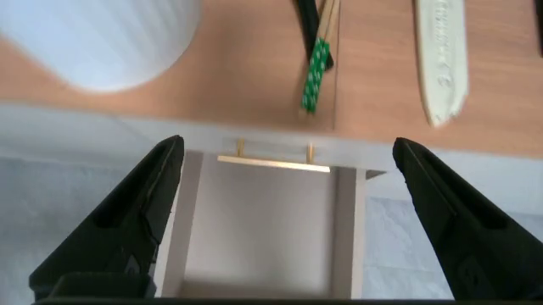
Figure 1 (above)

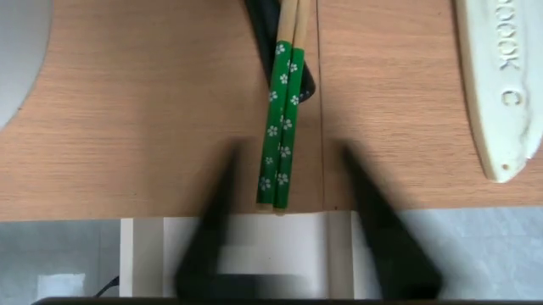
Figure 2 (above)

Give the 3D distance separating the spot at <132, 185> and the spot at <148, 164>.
1.3cm.
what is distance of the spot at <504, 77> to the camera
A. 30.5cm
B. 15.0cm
B. 15.0cm
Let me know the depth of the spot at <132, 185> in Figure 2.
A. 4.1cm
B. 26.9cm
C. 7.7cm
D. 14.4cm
D. 14.4cm
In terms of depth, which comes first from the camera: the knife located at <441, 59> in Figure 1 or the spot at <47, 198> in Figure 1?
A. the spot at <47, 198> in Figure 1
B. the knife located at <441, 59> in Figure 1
B. the knife located at <441, 59> in Figure 1
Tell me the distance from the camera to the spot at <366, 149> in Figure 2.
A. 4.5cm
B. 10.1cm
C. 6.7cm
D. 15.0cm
D. 15.0cm
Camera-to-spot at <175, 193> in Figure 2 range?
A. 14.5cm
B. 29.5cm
A. 14.5cm
